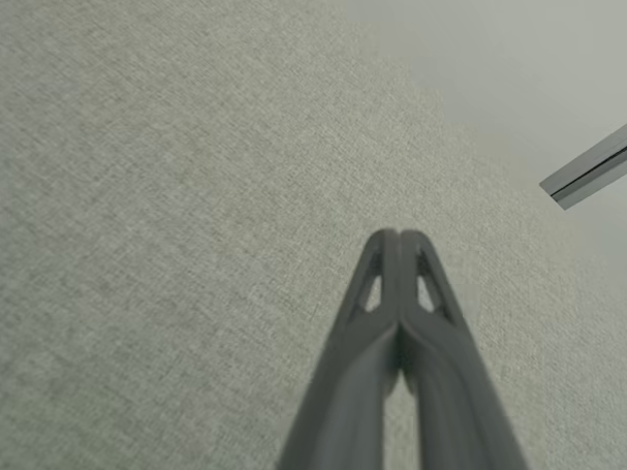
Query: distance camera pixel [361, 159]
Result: 25.8 cm
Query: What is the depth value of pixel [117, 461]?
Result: 14.1 cm
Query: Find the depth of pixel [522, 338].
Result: 25.4 cm
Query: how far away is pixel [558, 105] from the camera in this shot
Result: 64.0 cm
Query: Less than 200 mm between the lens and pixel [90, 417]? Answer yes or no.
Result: yes
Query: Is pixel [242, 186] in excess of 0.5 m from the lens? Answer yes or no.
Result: no
